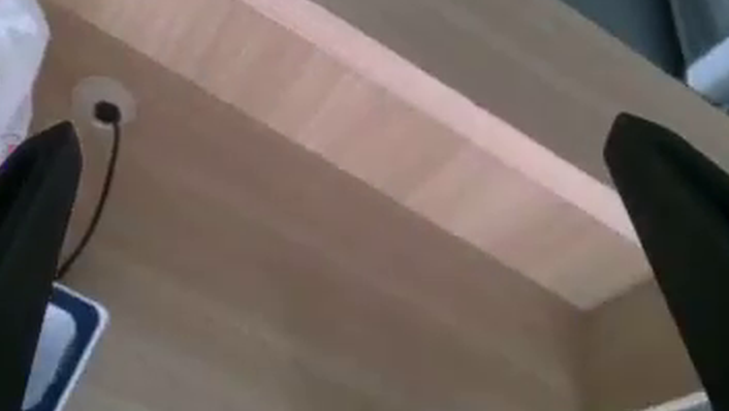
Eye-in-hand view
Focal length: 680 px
Between the spot at pixel (236, 234) and the spot at pixel (368, 211), which is further from where the shot was taken?
The spot at pixel (368, 211).

Less than 12 inches from the camera: is that where the spot at pixel (335, 108) is? Reply YES or NO.
NO.

Judging from the image, how far is the spot at pixel (201, 381) from the spot at pixel (335, 108)? A rough figure will do.
About 10 inches, straight-line.

how far between the spot at pixel (13, 56) and the spot at pixel (242, 89)
A rough figure will do.
9 inches or so.

Between the spot at pixel (242, 89) and the spot at pixel (201, 381), which is at greater depth?
I think the spot at pixel (242, 89).

Say the depth of the spot at pixel (252, 116). A rough figure will do.
Maybe 24 inches.

